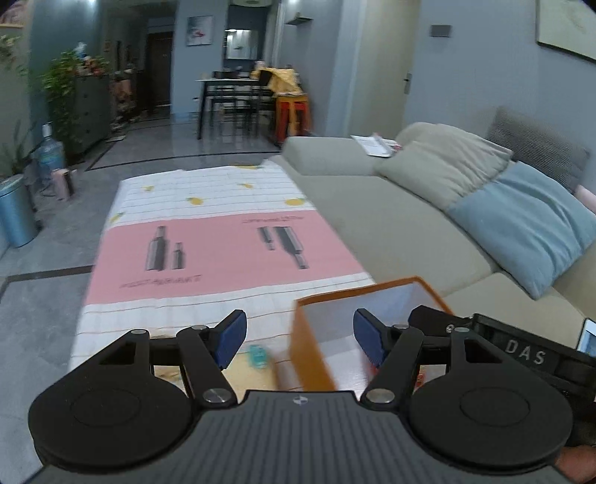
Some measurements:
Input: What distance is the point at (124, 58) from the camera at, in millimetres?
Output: The camera is 3463mm from the point at (124, 58).
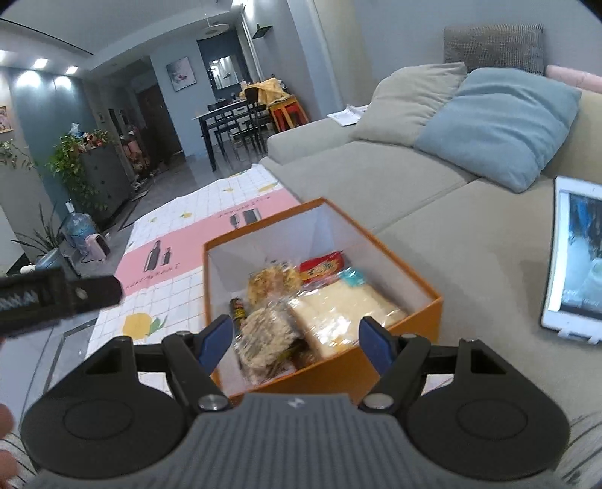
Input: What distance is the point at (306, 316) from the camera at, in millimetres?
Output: The camera is 318mm from the point at (306, 316).
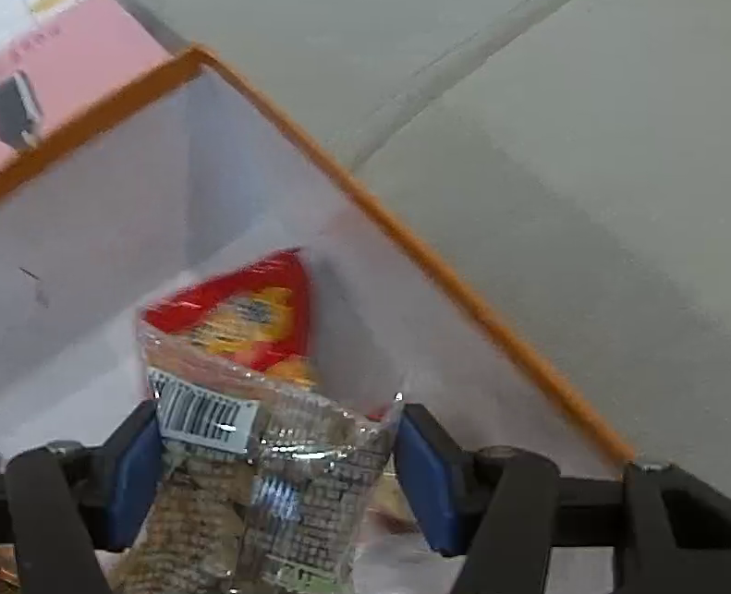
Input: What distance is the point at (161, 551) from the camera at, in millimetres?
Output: The camera is 121mm from the point at (161, 551).
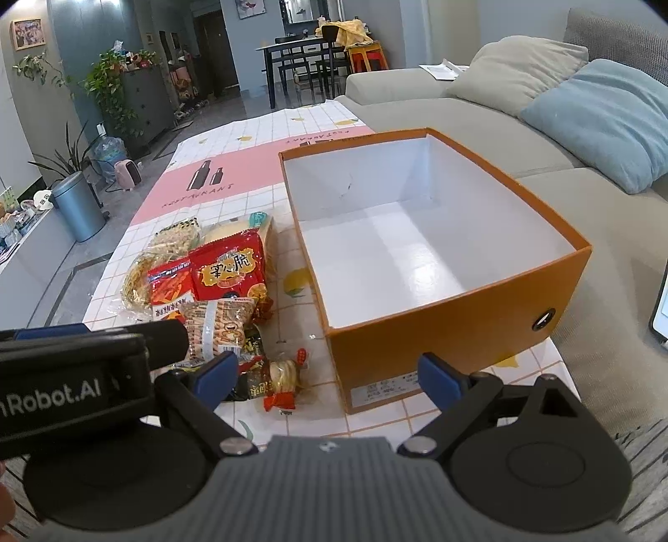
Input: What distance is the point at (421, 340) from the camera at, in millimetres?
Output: The camera is 185mm from the point at (421, 340).
